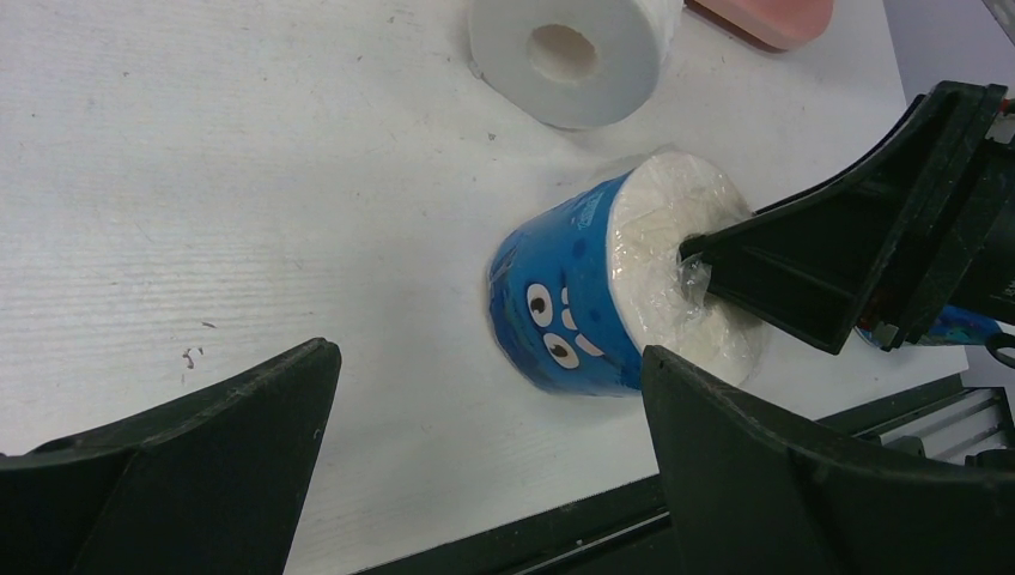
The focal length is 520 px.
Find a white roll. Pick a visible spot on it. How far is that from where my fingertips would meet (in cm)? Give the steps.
Where the fingertips would meet: at (486, 353), depth ≈ 14.9 cm
White roll: at (569, 54), depth ≈ 28.3 cm
Forward = object depth − fingertip depth = 28.3 − 14.9 = 13.4 cm
Right of the fingertips ≈ 4.1 cm
Down from the fingertips ≈ -14.8 cm
Distance = √(forward² + right² + down²) = √(13.4² + 4.1² + (-14.8)²) = 20.4 cm
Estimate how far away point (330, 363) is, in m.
0.146
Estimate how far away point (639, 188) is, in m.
0.219
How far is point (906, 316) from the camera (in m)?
0.193
